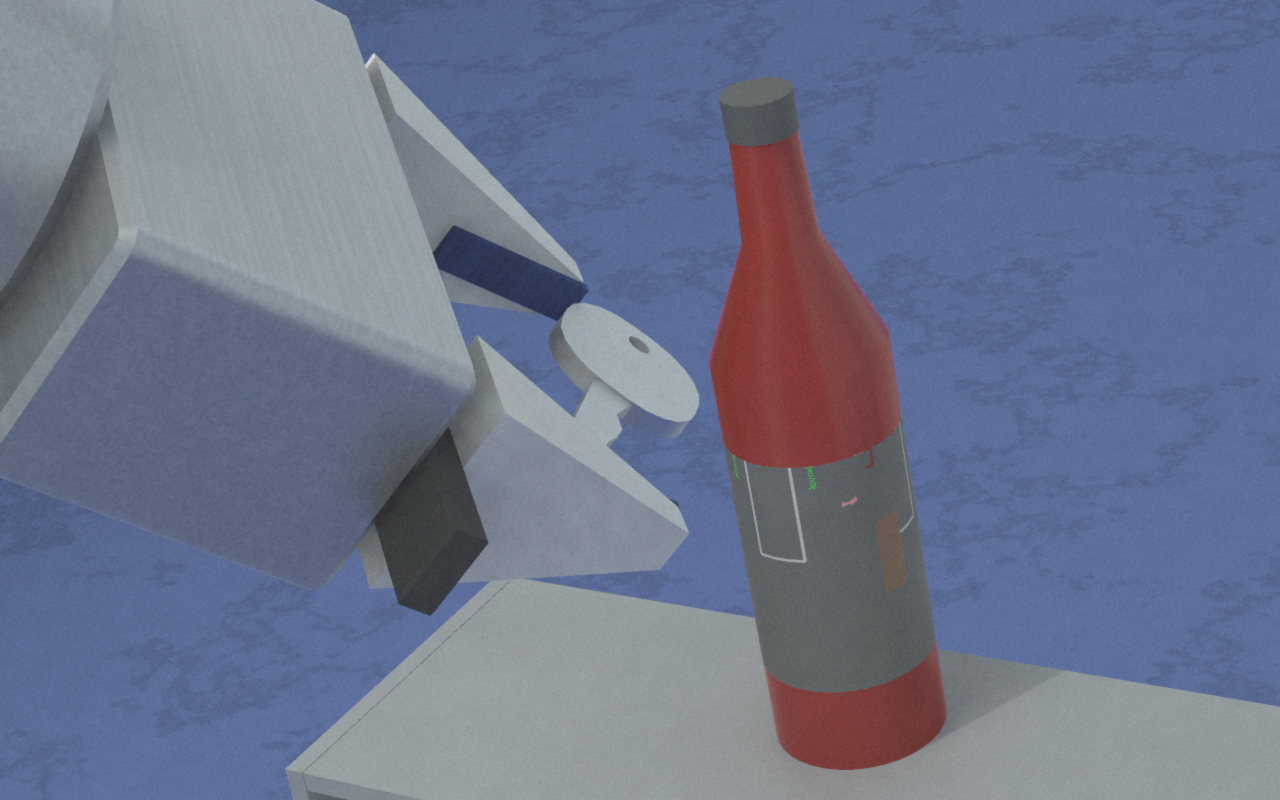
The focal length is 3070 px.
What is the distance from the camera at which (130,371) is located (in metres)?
0.383

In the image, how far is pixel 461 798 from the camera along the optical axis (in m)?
1.358

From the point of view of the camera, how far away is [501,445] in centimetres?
40.9

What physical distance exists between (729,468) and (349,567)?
1.492m

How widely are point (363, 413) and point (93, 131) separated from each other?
50 mm

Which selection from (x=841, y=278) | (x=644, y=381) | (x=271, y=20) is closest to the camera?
(x=271, y=20)

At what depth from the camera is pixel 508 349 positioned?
3.097m

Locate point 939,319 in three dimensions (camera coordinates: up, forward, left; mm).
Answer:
(78, 2987, -291)

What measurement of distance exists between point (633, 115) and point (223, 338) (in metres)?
3.244

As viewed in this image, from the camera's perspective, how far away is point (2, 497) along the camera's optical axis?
2996 millimetres

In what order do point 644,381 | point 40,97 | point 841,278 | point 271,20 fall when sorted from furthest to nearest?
point 841,278 → point 644,381 → point 271,20 → point 40,97

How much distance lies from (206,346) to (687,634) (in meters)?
1.075

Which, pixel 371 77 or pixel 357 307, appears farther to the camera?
pixel 371 77

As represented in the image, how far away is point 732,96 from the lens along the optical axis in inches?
48.21

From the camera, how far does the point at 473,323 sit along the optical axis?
3.167m

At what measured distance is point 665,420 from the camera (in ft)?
1.554

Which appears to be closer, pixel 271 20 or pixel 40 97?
pixel 40 97

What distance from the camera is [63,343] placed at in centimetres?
37.8

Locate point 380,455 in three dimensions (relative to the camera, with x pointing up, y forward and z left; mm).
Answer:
(-7, 401, 34)

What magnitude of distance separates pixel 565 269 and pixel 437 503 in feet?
0.315

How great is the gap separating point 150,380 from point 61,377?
1.1 centimetres

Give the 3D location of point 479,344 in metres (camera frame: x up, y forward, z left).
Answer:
(0.008, 0.417, 0.022)
